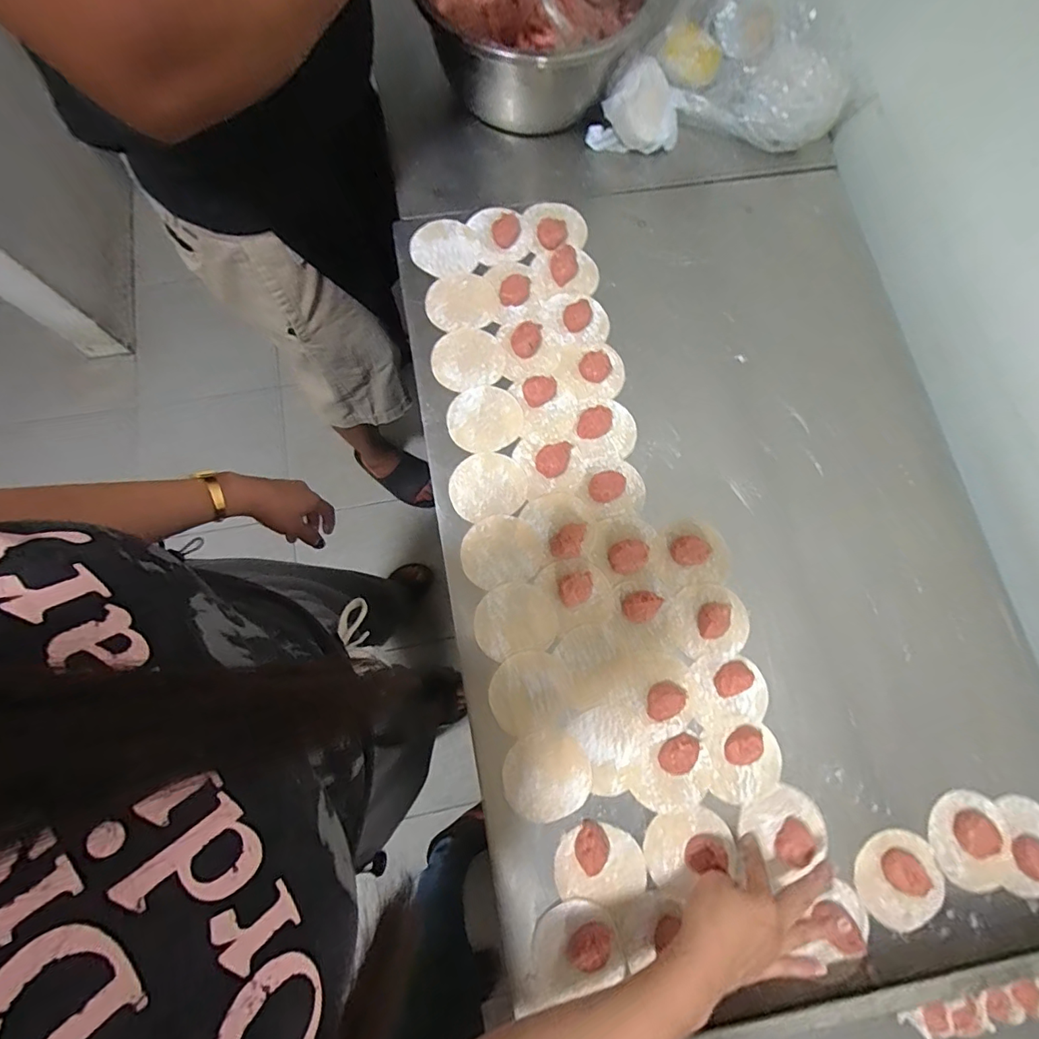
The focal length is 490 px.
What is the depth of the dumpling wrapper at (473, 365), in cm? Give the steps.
Edge pixels: (431, 361), (506, 362)
Real span ≈ 8.9 cm
Span in the image = sqrt((506 - 431)^2 + (362 - 361)^2) = 75 px
Depth = focal length * real span / span in the image = 490 * 8.9 / 75 = 58.1 cm
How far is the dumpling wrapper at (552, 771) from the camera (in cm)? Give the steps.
Edge pixels: (546, 730), (546, 824)
Real span ≈ 9.2 cm
Span in the image = 824 - 730 = 94 px
Depth = focal length * real span / span in the image = 490 * 9.2 / 94 = 48.0 cm
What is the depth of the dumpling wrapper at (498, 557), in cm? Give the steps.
Edge pixels: (459, 553), (545, 553)
Real span ≈ 9.2 cm
Span in the image = 545 - 459 = 86 px
Depth = focal length * real span / span in the image = 490 * 9.2 / 86 = 52.4 cm
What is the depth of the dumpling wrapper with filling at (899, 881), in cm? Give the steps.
Edge pixels: (898, 829), (898, 934)
Real span ≈ 10.1 cm
Span in the image = 934 - 829 = 105 px
Depth = focal length * real span / span in the image = 490 * 10.1 / 105 = 47.1 cm
